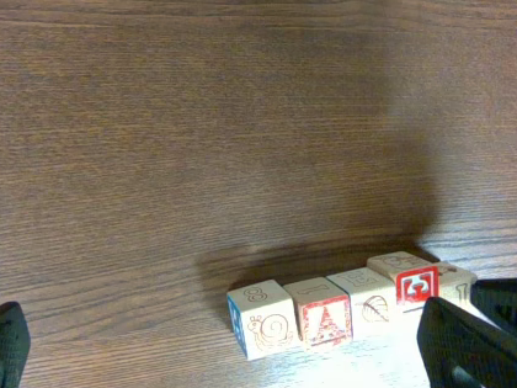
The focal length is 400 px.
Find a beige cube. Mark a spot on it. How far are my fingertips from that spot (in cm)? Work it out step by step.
Where the fingertips would meet: pixel (222, 322), depth ≈ 9.5 cm
Beige cube: pixel (259, 302), depth ≈ 22.2 cm
Forward = object depth - fingertip depth = 22.2 - 9.5 = 12.7 cm
Right of the fingertips ≈ 1.9 cm
Down from the fingertips ≈ 3.4 cm
Total distance = √(forward² + right² + down²) = √(12.7² + 1.9² + 3.4²) = 13.3 cm
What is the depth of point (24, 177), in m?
0.21
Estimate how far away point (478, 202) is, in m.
0.28
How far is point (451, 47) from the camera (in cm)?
26.3
